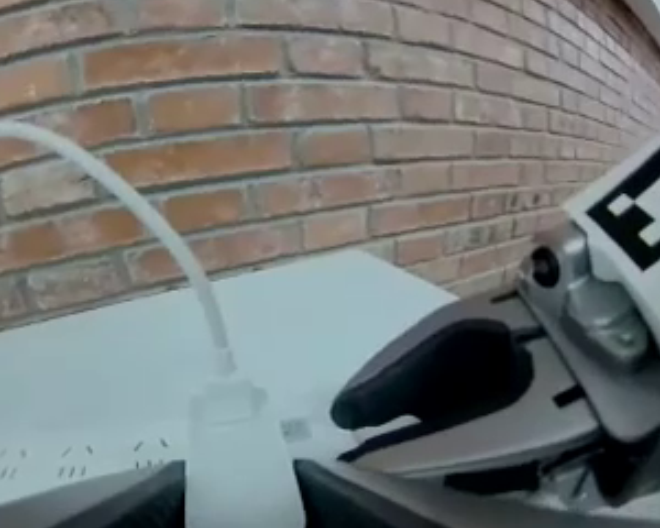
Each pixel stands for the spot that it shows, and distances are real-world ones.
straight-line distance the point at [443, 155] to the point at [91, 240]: 55.6 centimetres.
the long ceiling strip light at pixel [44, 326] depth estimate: Not in the image.
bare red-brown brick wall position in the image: [155, 23]
